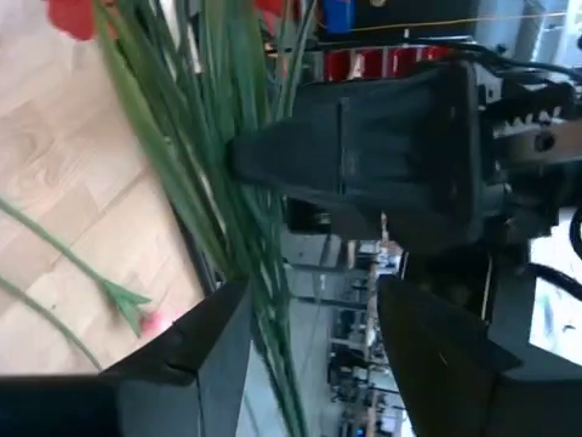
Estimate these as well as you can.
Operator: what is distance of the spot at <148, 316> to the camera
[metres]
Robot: 0.54 metres.
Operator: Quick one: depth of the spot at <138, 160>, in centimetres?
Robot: 50 centimetres.
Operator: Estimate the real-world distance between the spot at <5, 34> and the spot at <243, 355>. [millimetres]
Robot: 375 millimetres.
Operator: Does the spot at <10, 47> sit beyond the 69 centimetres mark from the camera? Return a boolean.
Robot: False
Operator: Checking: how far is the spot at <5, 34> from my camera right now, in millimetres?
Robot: 317 millimetres.
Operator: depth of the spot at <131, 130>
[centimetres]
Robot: 48 centimetres.
